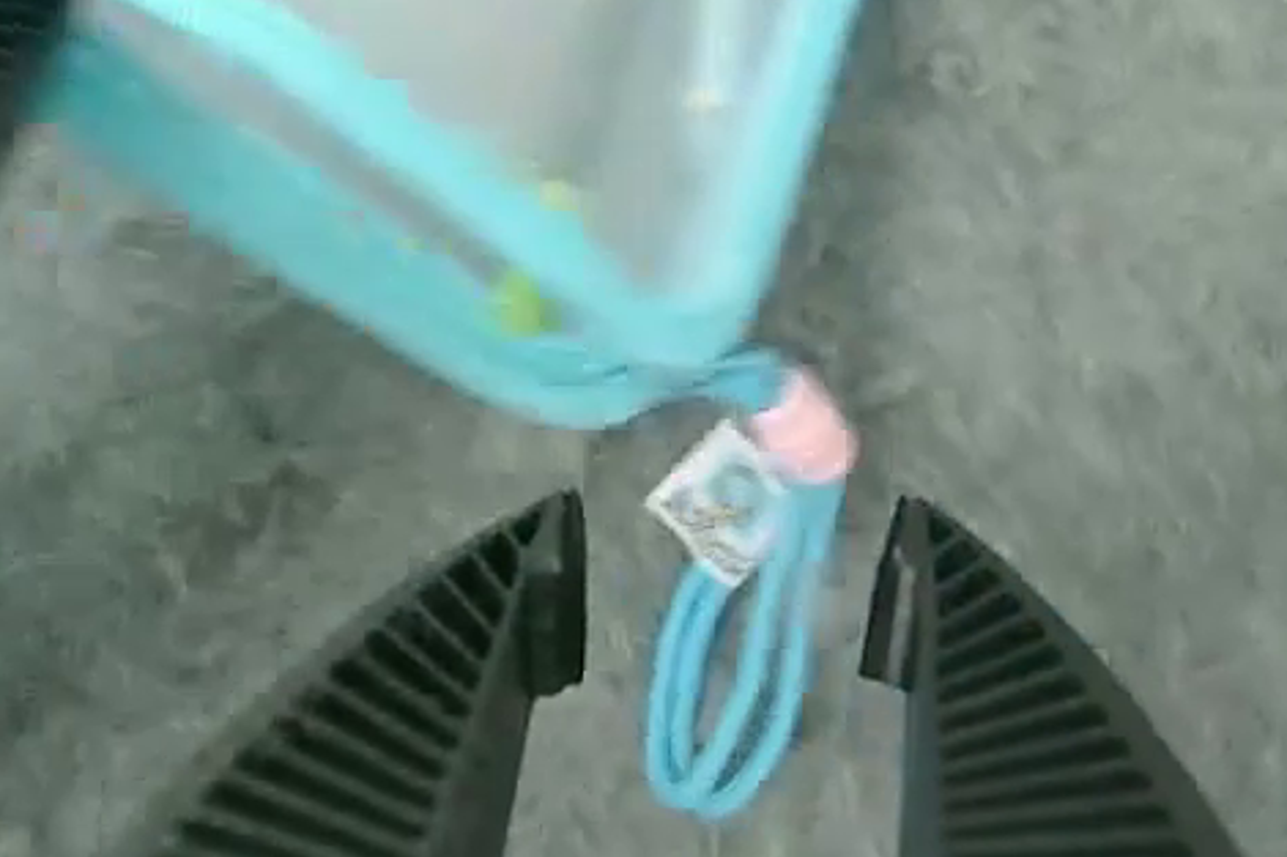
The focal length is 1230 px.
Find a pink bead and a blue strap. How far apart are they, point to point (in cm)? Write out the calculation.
Pink bead: pixel (800, 431), depth ≈ 27.0 cm
Blue strap: pixel (710, 781), depth ≈ 28.4 cm
Offset across the image ≈ 8.4 cm
Depth offset = 28.4 - 27.0 = 1.4 cm
Distance = √(offset across the image² + depth offset²) = √(8.4² + 1.4²) = 8.5 cm
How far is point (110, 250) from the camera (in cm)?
28.1
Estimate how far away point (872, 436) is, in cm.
29.8
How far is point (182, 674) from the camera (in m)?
0.275
